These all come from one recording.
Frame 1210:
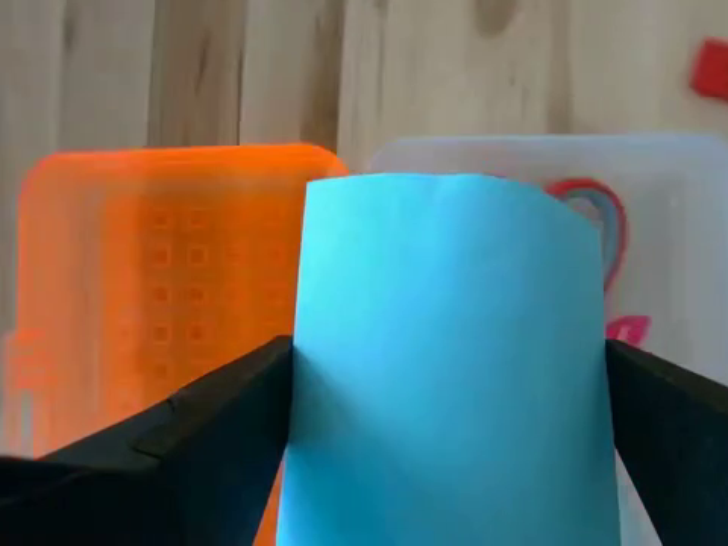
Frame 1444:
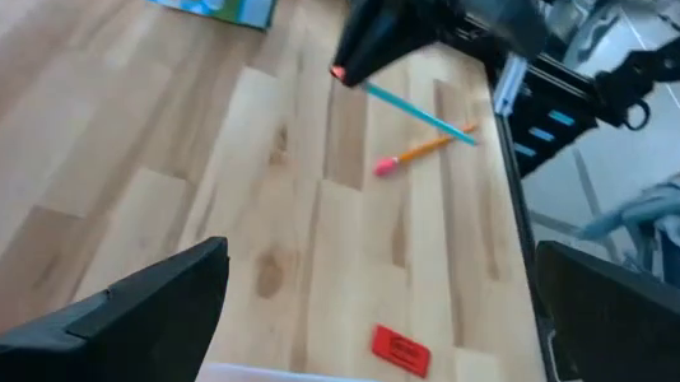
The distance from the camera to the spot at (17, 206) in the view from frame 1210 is 248 millimetres.
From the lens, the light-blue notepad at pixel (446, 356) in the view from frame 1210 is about 82 millimetres away.
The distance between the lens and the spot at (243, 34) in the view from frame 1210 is 229 millimetres.
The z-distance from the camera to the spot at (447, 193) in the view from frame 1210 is 86 millimetres.
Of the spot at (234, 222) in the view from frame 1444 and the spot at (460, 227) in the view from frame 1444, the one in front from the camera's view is the spot at (234, 222) in the view from frame 1444.
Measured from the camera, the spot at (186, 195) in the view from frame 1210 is 228 millimetres away.
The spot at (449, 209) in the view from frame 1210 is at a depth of 85 millimetres.
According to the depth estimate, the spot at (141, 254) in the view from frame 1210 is 232 millimetres from the camera.
